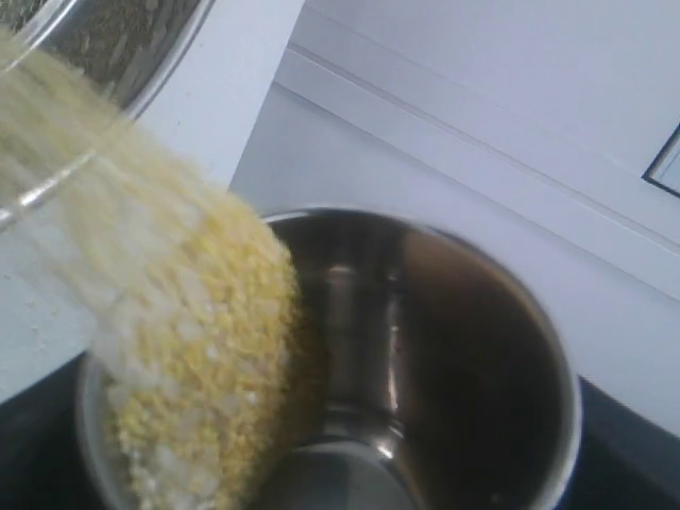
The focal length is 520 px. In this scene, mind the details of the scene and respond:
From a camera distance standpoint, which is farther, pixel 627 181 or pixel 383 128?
pixel 383 128

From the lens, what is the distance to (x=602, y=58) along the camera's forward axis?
30.06 inches

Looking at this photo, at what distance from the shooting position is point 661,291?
31.06 inches

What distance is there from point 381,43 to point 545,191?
0.362 m

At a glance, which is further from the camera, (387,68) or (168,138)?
(387,68)

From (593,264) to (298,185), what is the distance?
509 mm

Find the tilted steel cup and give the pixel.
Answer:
(446,351)

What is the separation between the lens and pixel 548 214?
0.830 metres

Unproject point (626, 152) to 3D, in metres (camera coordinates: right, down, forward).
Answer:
(0.421, -0.120, 0.774)

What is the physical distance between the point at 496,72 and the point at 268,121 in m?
0.405

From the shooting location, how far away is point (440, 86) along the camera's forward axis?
85.9 cm

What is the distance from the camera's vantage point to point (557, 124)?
0.803 meters

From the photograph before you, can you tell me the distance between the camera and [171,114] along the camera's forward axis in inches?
12.49

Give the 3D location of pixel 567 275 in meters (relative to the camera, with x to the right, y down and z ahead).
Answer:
(0.363, 0.066, 0.835)

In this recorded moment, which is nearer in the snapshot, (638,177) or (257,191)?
(638,177)

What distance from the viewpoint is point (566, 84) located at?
0.788m

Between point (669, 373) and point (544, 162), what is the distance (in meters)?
0.371

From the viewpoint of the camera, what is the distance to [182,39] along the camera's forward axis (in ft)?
0.631
